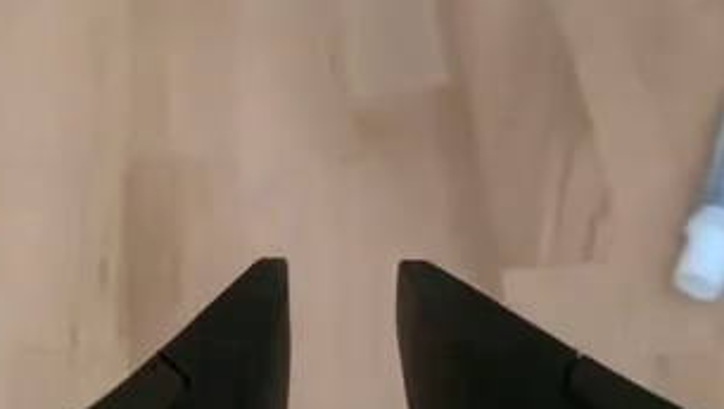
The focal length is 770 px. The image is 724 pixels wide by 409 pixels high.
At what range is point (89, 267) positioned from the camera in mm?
287

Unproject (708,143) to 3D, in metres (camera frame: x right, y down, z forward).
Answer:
(0.134, -0.024, 0.314)

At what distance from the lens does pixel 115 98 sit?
31.2cm

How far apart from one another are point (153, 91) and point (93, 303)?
0.091 meters

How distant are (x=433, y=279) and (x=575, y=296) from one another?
0.668ft

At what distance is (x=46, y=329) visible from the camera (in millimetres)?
278

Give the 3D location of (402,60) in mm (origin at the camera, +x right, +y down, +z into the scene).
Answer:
(16, -60, 323)

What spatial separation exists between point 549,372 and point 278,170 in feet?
0.775

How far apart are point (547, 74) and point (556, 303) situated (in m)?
0.095

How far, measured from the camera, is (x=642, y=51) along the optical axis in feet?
1.074

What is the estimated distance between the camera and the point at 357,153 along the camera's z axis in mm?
307

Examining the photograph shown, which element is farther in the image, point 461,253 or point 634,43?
point 634,43

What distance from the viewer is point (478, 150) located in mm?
309

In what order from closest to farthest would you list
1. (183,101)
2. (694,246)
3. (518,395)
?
(518,395) → (694,246) → (183,101)

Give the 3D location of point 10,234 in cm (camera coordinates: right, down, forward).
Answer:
(-13.8, 1.2, 29.0)

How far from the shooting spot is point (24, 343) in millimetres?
276

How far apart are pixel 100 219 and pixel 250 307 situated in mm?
224

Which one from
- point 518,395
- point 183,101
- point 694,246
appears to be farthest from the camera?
point 183,101

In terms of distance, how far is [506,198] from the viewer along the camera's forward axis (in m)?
0.303

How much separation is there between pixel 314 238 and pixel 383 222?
2.7 centimetres

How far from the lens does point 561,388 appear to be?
71 mm

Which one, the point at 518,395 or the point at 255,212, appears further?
the point at 255,212
